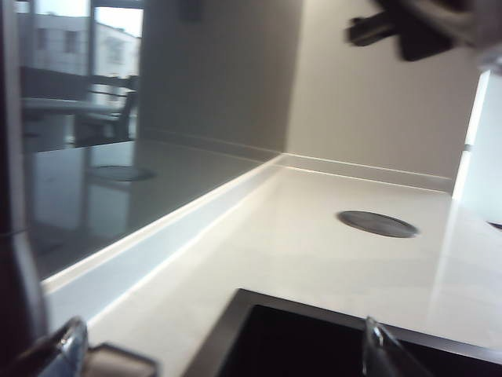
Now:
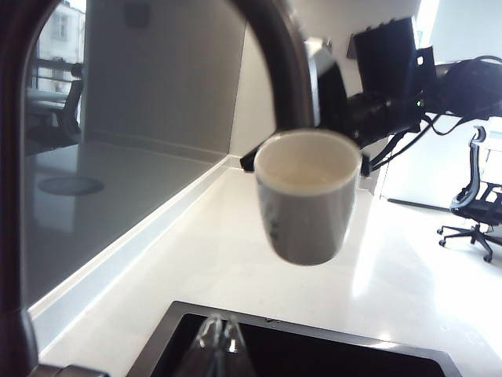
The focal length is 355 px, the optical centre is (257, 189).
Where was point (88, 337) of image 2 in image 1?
[130, 323]
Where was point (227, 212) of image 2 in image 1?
[288, 206]
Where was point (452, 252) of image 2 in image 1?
out of view
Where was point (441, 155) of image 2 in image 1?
out of view
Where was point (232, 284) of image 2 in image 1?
[306, 276]
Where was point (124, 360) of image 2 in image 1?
[176, 355]
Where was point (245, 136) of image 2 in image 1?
[300, 135]
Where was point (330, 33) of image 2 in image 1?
hidden
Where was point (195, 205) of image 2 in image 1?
[251, 199]
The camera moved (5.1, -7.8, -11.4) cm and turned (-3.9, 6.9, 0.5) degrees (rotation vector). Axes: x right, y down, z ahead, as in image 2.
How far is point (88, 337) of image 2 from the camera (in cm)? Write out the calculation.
Same point in image 1: (130, 323)
Lens distortion: small
Corrected for the turn = (130, 323) rotated by (3.9, -6.9, -0.5) degrees = (84, 303)
Shift in y = 303 − 337 = -34 px
Pixels from centre = 303 − 189 = 114 px
Depth = (focal length × move down − pixels from centre × move ahead) ÷ shift = (355 × (-7.8) − 114 × (-11.4)) ÷ (-34) = (-2769 − (-1299.6)) ÷ (-34) = -1469.4 ÷ (-34) = 43.2 cm
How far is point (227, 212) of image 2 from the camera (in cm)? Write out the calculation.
Same point in image 1: (288, 206)
Lens distortion: small
Corrected for the turn = (288, 206) rotated by (3.9, -6.9, -0.5) degrees = (245, 182)
Shift in y = 182 − 212 = -30 px
Pixels from centre = 182 − 189 = -7 px
Depth = (focal length × move down − pixels from centre × move ahead) ÷ shift = (355 × (-7.8) − (-7) × (-11.4)) ÷ (-30) = (-2769 − 79.8) ÷ (-30) = -2848.8 ÷ (-30) = 95.0 cm
